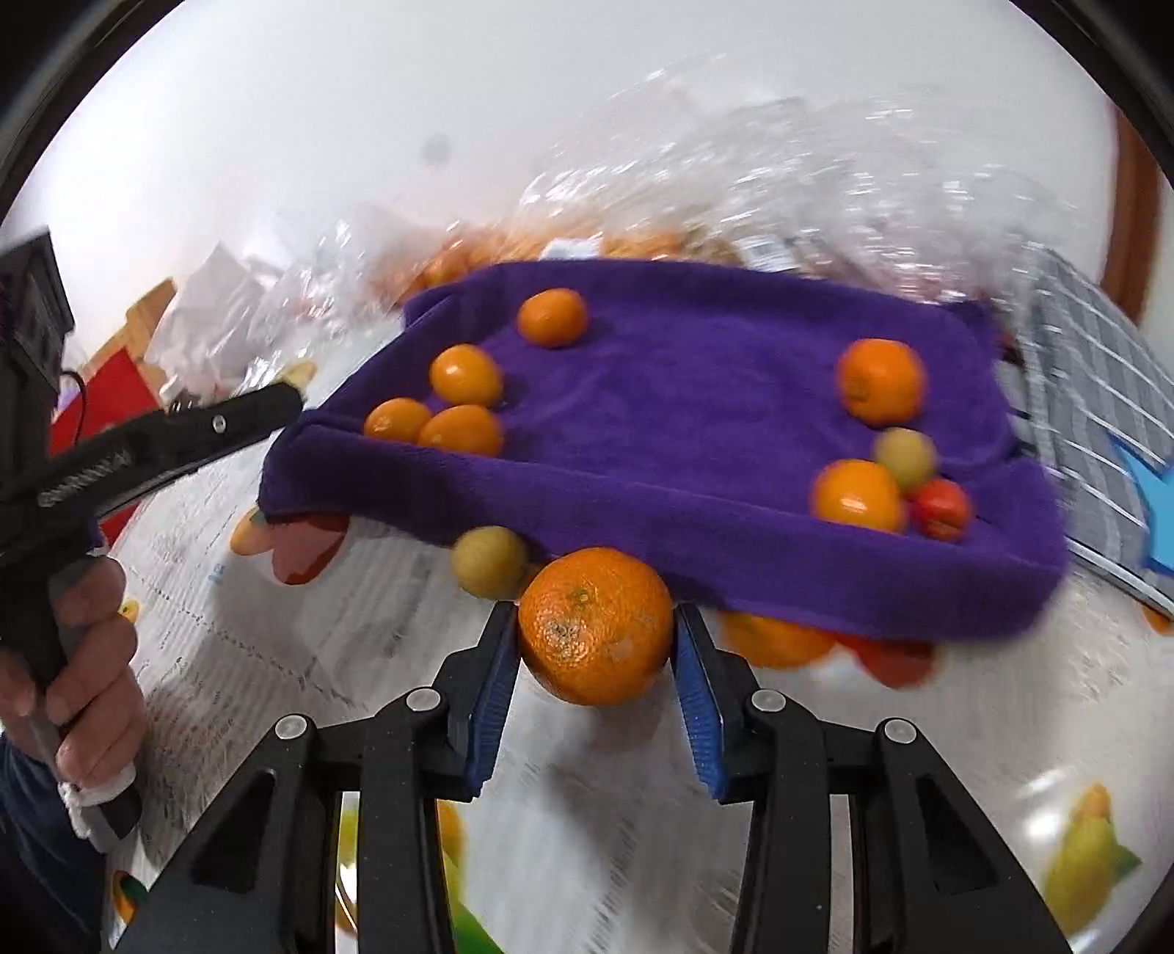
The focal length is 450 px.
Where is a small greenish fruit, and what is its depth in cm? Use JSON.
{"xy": [489, 562], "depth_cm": 14.4}
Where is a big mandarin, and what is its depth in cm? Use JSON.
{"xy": [596, 624], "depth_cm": 9.9}
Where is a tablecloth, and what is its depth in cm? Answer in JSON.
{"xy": [624, 793], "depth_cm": 10.7}
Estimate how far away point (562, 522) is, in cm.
14.4
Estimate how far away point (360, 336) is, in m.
0.329
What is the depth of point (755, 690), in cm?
8.1
